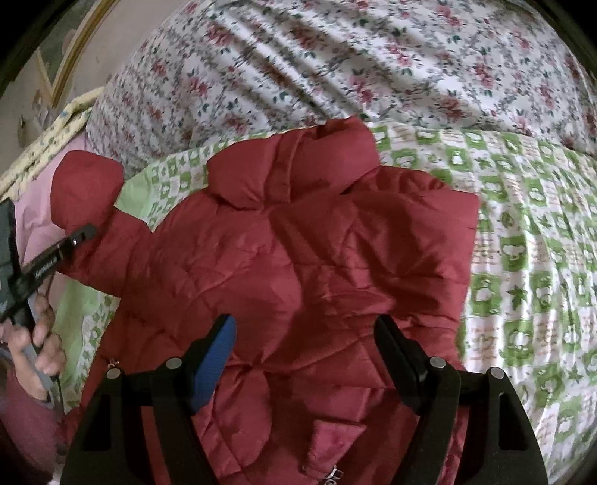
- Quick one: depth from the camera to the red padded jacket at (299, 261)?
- 206 mm
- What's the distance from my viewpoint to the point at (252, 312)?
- 182 mm
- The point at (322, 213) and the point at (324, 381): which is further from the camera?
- the point at (322, 213)
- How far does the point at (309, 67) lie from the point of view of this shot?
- 250 mm
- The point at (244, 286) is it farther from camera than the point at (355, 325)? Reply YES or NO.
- YES
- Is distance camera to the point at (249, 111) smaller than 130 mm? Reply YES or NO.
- NO
